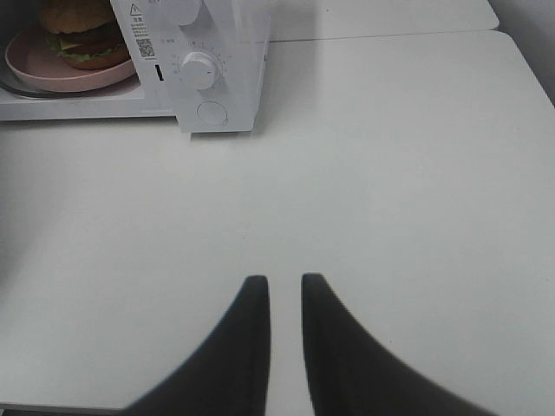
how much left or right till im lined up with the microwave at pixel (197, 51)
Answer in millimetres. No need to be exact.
76 to the left
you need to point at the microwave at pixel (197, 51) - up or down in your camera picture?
up
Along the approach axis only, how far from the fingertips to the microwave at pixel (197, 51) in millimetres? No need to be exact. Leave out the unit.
379
